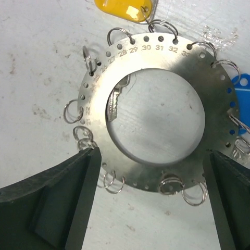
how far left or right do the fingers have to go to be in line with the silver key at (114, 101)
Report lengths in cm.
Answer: 3.3 centimeters to the left, roughly.
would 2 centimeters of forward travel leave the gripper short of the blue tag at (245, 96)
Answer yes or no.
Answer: Yes.
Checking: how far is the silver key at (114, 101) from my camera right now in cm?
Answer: Roughly 20.3 centimeters.
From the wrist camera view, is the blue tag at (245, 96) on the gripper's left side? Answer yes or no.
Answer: No.
